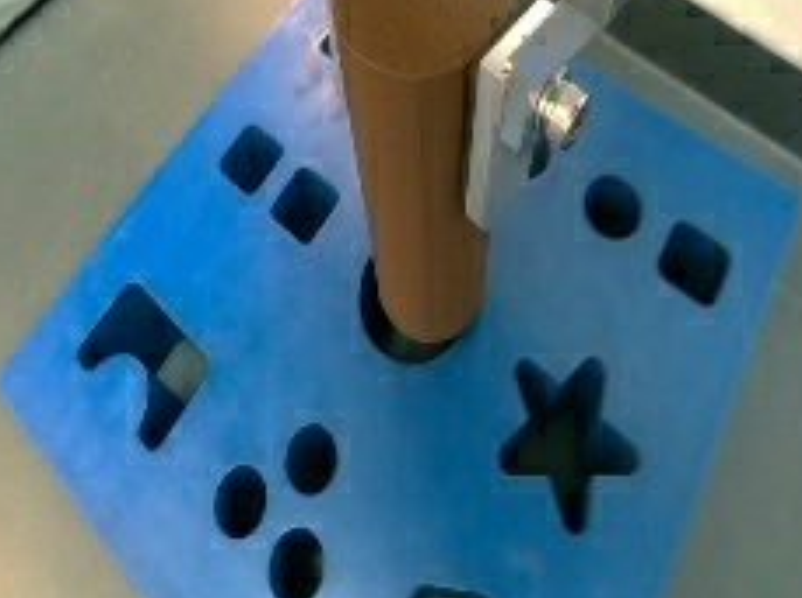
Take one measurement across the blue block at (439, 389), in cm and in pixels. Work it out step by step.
Physical span ~ 24.1 cm
Edge pixels: (90, 261), (698, 485)
Apparent span = sqrt((698 - 90)**2 + (485 - 261)**2) = 648 px
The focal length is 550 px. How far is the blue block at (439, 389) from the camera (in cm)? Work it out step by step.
Distance = focal length * physical span / apparent span = 550 * 24.1 / 648 = 20.5 cm
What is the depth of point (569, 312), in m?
0.203
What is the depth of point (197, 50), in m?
0.341
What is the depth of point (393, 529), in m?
0.181
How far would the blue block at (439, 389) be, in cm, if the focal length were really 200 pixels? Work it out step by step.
Distance = focal length * physical span / apparent span = 200 * 24.1 / 648 = 7.4 cm
